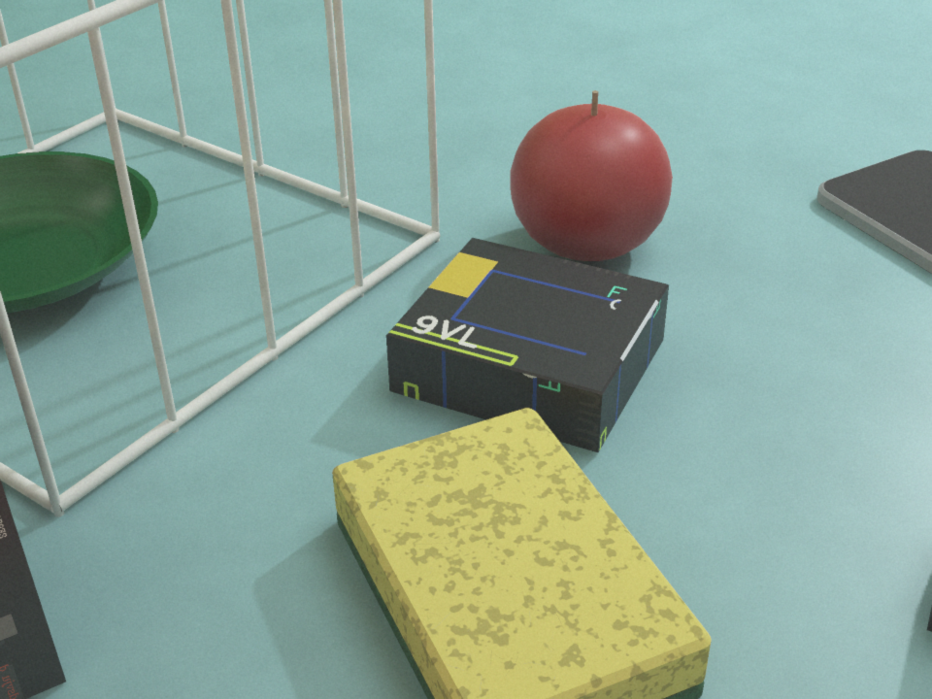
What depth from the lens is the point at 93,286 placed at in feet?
1.717

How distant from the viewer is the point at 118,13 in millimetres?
359

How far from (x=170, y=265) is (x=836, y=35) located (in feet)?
1.383

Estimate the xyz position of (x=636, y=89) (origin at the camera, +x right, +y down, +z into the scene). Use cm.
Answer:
(9.3, -14.1, 67.0)

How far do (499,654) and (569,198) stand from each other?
0.218 meters

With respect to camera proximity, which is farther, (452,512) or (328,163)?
(328,163)

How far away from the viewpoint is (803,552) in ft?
1.298

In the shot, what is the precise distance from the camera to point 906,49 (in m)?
0.708

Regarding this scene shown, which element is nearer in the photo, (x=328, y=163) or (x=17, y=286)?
(x=17, y=286)

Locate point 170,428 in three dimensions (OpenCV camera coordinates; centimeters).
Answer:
(-10.6, 2.8, 44.2)

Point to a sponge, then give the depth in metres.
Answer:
(514, 571), 0.357 metres

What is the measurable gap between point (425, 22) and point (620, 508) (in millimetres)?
208

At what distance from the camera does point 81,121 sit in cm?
64.8

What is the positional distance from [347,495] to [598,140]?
0.193 meters

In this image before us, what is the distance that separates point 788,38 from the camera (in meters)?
0.722

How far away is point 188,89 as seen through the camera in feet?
2.221

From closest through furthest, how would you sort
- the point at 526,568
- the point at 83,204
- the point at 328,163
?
the point at 526,568, the point at 83,204, the point at 328,163

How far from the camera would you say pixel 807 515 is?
0.409 metres
